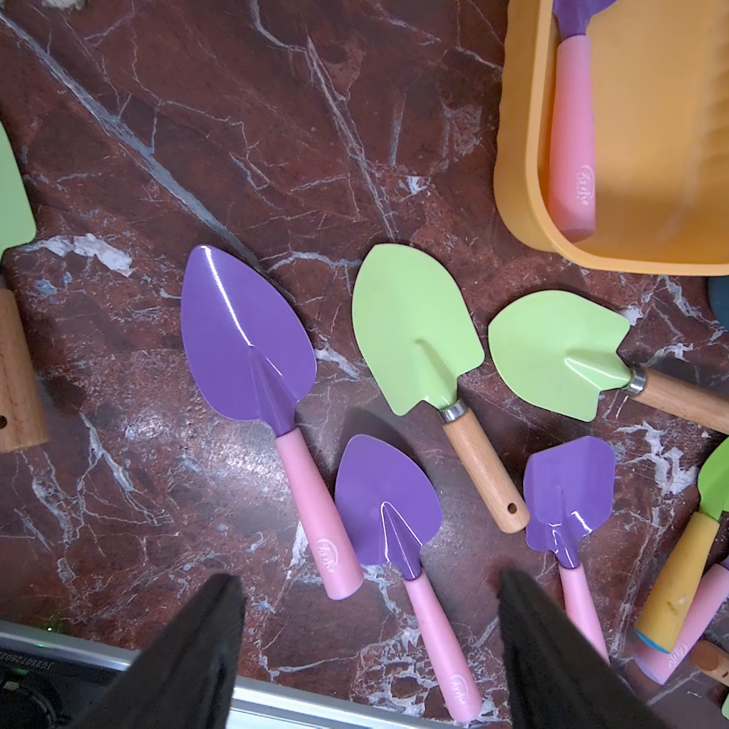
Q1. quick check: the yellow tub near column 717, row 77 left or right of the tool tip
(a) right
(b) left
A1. a

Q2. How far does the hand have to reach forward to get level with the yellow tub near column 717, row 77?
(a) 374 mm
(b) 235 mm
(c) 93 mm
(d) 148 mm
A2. b

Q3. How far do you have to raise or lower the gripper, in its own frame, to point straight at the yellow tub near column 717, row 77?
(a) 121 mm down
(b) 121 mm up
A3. b

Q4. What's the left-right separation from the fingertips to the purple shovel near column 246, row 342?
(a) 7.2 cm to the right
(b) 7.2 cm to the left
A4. b

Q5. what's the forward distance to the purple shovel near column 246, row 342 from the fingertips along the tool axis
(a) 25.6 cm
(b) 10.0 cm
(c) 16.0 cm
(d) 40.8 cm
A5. c

